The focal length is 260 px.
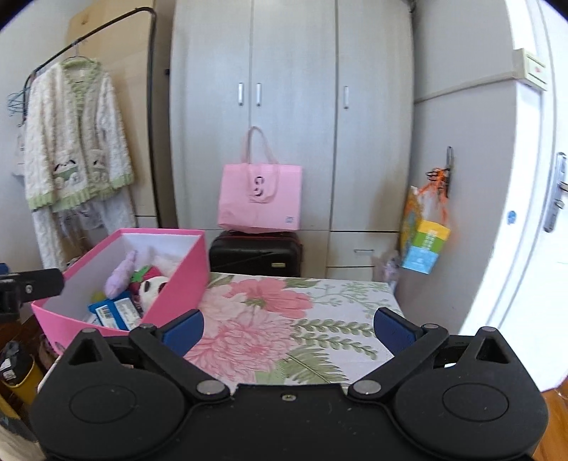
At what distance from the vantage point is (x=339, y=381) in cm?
31.3

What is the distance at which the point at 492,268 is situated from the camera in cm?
54.0

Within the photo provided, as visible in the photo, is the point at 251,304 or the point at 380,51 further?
the point at 380,51

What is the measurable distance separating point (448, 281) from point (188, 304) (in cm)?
74.7

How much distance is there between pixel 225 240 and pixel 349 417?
100.9 cm

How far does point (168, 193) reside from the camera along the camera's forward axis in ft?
4.193

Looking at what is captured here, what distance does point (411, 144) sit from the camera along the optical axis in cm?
106.2

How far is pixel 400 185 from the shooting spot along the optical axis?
1.112 meters

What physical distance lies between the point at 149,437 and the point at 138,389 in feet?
0.053

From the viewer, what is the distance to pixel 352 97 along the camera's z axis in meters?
0.941

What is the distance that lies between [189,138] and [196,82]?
0.820 ft

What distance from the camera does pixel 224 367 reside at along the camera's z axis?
0.330 metres

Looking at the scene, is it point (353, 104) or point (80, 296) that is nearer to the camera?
point (80, 296)

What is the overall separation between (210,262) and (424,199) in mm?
807

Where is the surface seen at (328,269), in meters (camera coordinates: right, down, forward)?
(0.190, 0.096, 1.279)

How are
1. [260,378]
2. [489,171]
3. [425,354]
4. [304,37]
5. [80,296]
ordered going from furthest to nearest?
[304,37]
[489,171]
[80,296]
[260,378]
[425,354]

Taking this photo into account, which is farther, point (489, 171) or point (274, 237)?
point (274, 237)

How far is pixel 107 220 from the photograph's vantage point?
1.116 metres

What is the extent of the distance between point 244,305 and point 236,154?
0.772m

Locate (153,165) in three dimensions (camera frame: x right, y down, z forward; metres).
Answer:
(-0.486, -0.304, 0.826)

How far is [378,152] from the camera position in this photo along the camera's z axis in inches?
41.13

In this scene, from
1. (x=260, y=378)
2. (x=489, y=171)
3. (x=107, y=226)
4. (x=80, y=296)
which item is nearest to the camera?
(x=260, y=378)

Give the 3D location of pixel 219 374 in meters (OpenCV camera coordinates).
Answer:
(-0.094, 0.167, 0.319)
